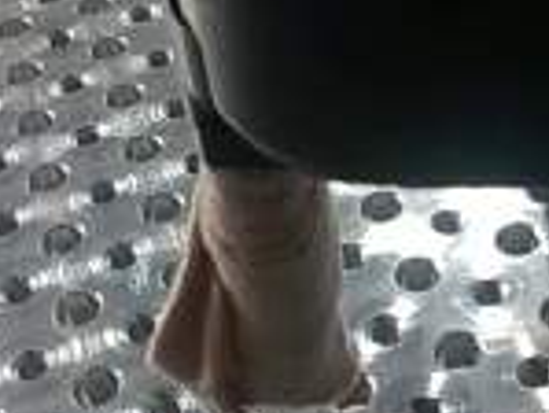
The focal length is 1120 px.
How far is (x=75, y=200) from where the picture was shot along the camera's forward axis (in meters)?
0.237

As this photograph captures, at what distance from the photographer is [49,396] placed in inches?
7.86

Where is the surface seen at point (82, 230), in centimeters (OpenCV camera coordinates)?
(-3.8, 0.5, 23.0)

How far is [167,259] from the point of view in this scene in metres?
0.220

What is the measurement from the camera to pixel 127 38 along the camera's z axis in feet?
0.908

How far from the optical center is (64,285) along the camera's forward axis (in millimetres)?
219

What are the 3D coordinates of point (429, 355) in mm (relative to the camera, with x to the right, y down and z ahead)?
(26, 25, 189)

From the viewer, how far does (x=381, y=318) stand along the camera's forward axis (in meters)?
0.197

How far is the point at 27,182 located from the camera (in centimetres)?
24.4

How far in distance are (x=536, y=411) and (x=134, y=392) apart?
6.9 centimetres

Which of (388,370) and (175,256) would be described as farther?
(175,256)

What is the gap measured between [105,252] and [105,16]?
0.082m

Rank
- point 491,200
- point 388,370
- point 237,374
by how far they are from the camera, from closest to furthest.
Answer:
point 237,374, point 388,370, point 491,200

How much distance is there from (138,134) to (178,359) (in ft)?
0.346

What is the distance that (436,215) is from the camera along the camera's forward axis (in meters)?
0.213

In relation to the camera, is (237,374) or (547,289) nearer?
(237,374)

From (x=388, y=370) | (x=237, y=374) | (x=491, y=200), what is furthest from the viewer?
(x=491, y=200)

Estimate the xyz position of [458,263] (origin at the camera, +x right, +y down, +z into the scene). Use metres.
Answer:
(0.034, 0.010, 0.203)

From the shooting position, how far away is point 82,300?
0.707ft

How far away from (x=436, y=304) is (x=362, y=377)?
0.066ft

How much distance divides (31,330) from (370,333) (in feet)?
0.208
